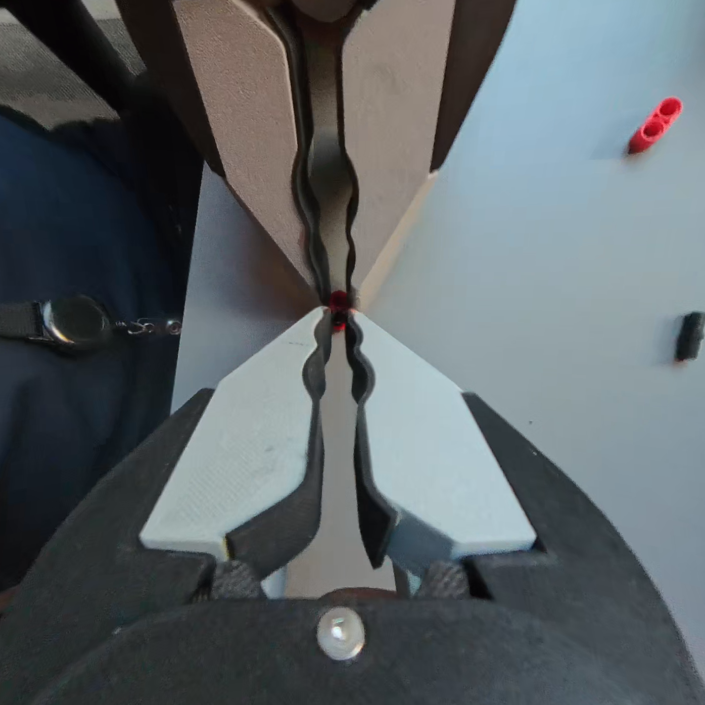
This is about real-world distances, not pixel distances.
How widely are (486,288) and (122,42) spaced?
3.982 ft

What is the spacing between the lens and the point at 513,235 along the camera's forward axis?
6.11 inches

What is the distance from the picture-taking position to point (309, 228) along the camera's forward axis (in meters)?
0.128

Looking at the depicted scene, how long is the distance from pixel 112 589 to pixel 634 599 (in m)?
0.074

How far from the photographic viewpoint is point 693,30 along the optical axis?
145 millimetres

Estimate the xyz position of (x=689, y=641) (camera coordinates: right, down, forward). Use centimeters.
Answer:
(11.4, 9.8, 14.4)

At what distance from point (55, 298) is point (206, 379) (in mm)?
104

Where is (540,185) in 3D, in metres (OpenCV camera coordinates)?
(0.069, -0.062, 0.154)

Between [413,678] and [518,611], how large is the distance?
0.019 metres

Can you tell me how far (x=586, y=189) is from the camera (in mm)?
151

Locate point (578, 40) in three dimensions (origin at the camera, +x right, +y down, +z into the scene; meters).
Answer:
(0.082, -0.114, 0.151)

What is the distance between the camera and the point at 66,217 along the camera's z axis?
226mm

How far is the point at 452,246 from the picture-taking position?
0.524 ft

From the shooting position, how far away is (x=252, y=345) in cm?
17.5

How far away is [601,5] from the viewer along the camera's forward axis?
15.0 cm

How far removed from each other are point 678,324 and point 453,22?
123mm

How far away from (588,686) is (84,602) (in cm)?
6.4

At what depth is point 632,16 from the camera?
0.486ft
